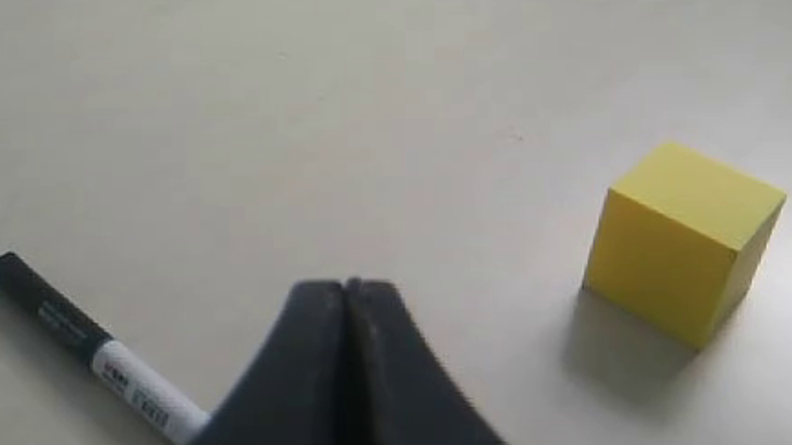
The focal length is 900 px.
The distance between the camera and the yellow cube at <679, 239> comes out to 0.385 m.
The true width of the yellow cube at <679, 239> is 0.072 m.
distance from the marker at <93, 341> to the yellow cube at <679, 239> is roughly 0.249 m
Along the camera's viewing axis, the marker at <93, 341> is 0.370 m out.
